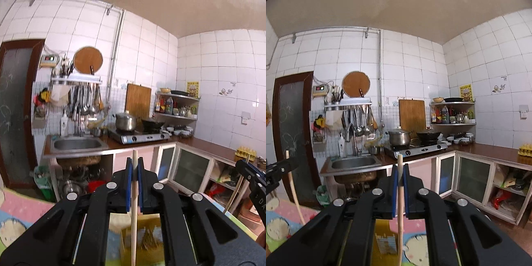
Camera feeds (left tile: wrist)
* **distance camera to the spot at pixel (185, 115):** 185 cm
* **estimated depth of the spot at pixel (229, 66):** 131 cm
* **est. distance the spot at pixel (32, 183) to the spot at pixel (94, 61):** 175 cm
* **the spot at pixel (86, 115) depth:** 141 cm
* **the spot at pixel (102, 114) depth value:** 153 cm
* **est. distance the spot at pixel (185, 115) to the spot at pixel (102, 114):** 125 cm
